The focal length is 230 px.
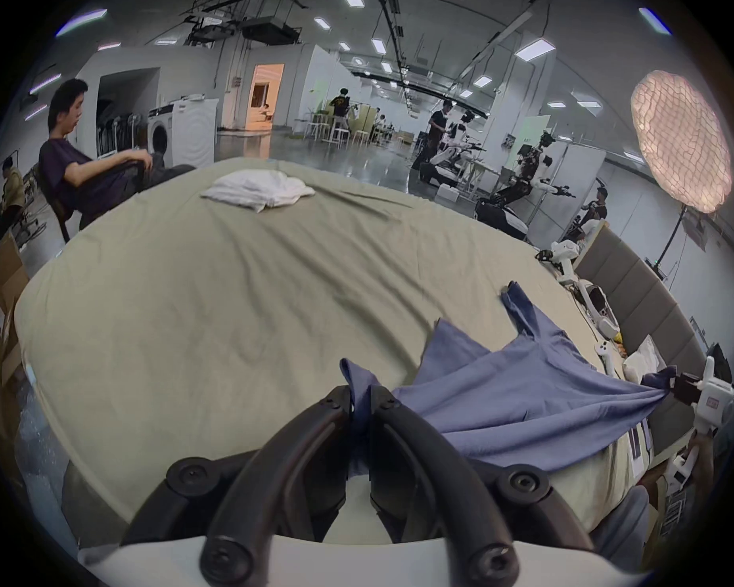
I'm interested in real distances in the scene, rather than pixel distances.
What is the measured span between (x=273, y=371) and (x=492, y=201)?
2.94m

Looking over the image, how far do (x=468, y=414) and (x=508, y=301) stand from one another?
0.33 metres

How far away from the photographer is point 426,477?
0.163 feet

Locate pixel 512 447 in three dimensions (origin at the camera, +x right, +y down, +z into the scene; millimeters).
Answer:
(174, 182, 188)

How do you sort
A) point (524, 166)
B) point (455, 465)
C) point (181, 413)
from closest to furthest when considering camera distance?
point (455, 465) < point (181, 413) < point (524, 166)

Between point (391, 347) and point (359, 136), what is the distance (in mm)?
6605

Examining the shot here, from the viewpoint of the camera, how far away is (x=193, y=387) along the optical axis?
17.8 cm

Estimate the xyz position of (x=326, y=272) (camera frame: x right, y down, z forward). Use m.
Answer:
(-0.066, -0.035, 0.364)

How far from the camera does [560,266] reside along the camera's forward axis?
2.491ft

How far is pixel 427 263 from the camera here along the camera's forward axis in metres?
0.48

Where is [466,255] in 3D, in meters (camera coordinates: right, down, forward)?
(0.273, -0.105, 0.576)

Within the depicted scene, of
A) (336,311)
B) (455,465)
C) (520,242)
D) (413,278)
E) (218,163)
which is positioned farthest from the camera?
(520,242)

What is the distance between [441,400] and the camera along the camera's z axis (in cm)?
23.4

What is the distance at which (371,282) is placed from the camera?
1.229 ft

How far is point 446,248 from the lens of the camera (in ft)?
1.85

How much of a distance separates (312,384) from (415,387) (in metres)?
0.12

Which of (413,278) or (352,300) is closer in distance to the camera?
(352,300)

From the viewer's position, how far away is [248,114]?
456.5 cm

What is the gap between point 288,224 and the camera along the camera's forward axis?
17.75 inches

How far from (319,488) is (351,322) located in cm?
24.3

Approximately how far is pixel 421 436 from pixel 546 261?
1148 mm

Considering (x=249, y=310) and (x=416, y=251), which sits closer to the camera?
(x=249, y=310)
